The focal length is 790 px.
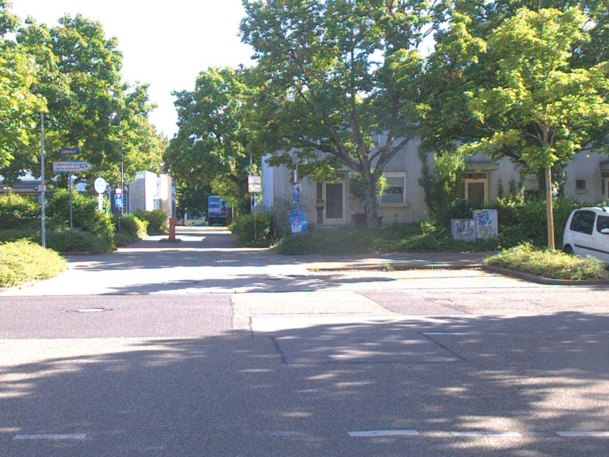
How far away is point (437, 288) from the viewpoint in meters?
16.9

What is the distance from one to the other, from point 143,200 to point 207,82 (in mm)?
13451

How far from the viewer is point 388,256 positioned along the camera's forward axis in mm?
24530

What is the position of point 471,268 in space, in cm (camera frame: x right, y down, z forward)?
(447, 102, 2159)

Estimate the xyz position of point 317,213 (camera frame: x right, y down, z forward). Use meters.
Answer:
(0.59, -0.70, 37.60)

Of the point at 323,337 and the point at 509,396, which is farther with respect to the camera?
the point at 323,337

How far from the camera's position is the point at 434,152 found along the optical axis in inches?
1499

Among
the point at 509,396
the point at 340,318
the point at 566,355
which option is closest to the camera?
the point at 509,396

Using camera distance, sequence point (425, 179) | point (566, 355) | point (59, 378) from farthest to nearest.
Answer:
point (425, 179) → point (566, 355) → point (59, 378)

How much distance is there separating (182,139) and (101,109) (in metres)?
34.2

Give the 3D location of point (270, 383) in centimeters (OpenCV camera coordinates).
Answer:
(-31, 134, 721)

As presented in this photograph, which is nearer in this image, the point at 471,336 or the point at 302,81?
the point at 471,336

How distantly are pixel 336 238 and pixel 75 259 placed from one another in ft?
28.3

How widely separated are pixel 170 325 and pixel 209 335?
49.0 inches

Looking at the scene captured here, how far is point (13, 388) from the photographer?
688cm

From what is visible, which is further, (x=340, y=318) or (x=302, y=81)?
(x=302, y=81)

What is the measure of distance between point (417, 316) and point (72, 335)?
491cm

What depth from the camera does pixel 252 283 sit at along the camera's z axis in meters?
18.0

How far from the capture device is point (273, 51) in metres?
26.2

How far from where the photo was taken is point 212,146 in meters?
56.7

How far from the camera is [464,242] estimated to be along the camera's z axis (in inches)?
1075

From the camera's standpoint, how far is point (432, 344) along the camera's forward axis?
9182mm

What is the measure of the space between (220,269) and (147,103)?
25.7 meters
